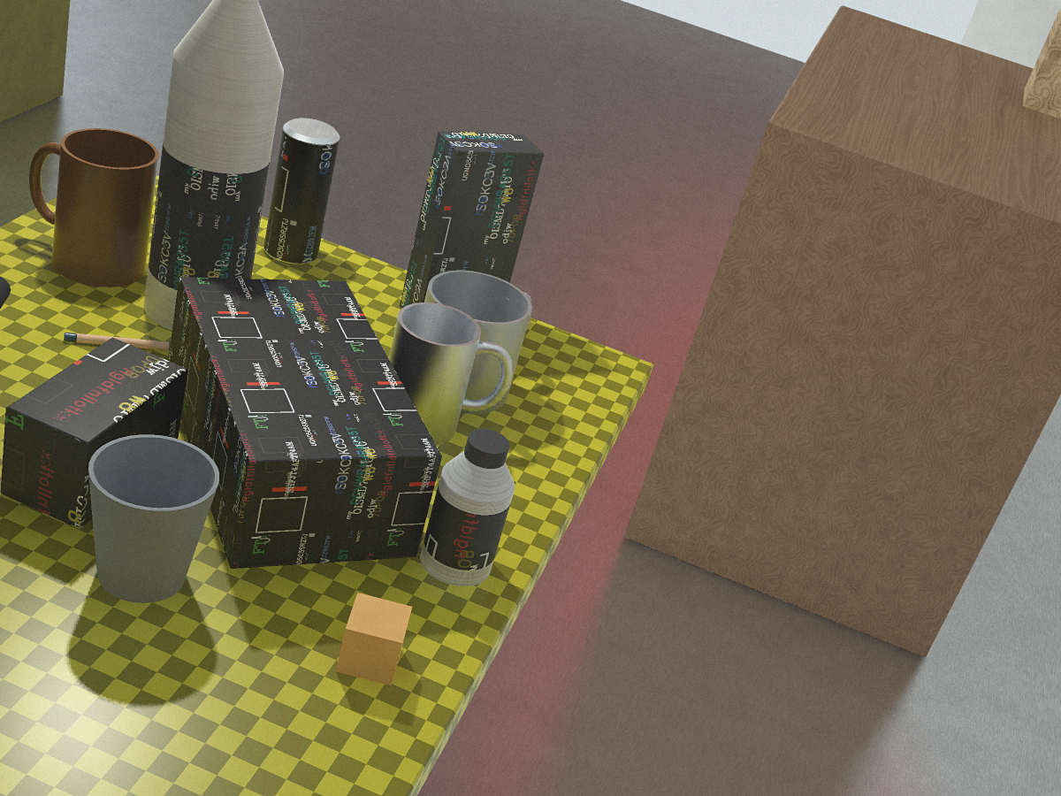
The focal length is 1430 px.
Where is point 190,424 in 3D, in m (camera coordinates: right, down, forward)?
(-0.260, 0.021, 1.092)

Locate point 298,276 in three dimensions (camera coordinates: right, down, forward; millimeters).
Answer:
(-222, -116, 1366)

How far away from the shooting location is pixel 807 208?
2.13 m

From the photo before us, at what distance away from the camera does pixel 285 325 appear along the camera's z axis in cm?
109.8

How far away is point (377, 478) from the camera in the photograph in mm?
991

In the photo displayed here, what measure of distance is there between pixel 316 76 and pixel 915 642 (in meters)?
2.42

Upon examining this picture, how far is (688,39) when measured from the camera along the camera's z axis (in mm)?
5234

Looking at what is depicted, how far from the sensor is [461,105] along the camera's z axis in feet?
13.41

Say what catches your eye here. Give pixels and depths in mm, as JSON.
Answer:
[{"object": "cube", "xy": [373, 639], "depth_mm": 912}]

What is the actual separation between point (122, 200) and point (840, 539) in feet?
4.84

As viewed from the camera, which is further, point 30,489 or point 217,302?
point 217,302

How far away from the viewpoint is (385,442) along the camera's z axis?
3.274 feet

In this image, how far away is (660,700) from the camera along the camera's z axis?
215.5 centimetres

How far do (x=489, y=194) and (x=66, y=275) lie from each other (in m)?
0.38

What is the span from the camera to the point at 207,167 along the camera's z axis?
45.27 inches

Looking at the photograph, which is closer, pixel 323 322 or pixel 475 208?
pixel 323 322

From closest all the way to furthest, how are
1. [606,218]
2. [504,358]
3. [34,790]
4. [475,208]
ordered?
[34,790]
[504,358]
[475,208]
[606,218]

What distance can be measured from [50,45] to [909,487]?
2.25 meters
